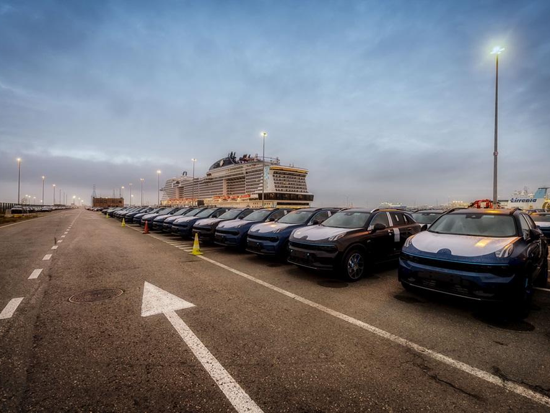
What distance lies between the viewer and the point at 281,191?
75.9 metres

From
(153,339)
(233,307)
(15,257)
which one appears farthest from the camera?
(15,257)

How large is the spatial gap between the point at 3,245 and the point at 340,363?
12869 mm

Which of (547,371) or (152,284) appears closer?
(547,371)

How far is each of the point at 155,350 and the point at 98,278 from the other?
12.8 ft

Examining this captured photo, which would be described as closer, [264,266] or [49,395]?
[49,395]

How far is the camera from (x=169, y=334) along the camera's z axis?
10.9ft

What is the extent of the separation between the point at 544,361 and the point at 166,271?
660 centimetres

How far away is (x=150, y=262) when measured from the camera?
7.61 meters

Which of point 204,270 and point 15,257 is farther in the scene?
point 15,257

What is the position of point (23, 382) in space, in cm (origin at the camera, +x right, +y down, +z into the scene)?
(-220, 154, 243)

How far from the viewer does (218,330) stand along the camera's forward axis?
3.44 m

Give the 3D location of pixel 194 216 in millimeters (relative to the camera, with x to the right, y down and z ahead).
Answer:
(-4063, 502, 13840)

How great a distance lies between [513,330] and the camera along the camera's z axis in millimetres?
3480

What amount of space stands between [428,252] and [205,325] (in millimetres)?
3577

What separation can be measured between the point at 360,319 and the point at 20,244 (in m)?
12.7

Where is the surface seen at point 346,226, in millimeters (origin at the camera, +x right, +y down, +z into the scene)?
(1755, 484, 6550)

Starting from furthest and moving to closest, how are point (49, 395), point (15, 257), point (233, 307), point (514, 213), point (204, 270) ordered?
1. point (15, 257)
2. point (204, 270)
3. point (514, 213)
4. point (233, 307)
5. point (49, 395)

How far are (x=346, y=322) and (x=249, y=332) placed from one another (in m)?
1.36

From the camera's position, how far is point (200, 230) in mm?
10869

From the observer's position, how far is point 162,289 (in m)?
5.15

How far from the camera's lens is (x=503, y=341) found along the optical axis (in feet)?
10.5

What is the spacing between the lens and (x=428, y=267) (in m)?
4.20
